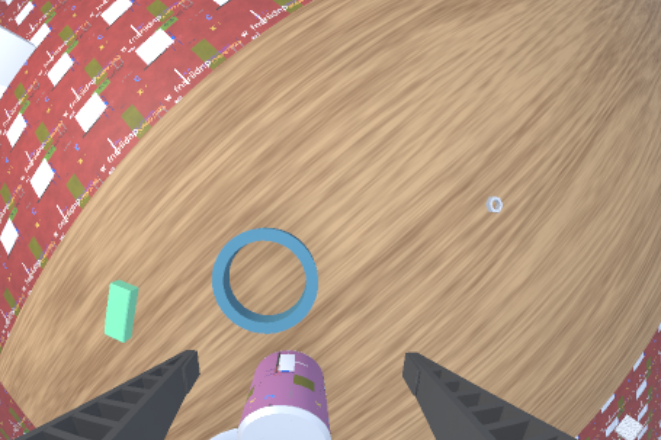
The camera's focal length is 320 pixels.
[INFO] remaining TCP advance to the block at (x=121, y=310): 13.9 centimetres
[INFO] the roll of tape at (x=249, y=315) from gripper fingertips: 15.4 centimetres
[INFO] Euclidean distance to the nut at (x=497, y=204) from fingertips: 27.7 centimetres
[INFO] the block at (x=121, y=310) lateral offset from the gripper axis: left: 18.9 centimetres
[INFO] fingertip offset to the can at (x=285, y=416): left: 1.2 centimetres, down: 6.7 centimetres, forward: 4.8 centimetres
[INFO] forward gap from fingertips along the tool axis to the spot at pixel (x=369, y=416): 15.6 centimetres
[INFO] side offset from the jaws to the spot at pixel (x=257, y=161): left: 4.2 centimetres
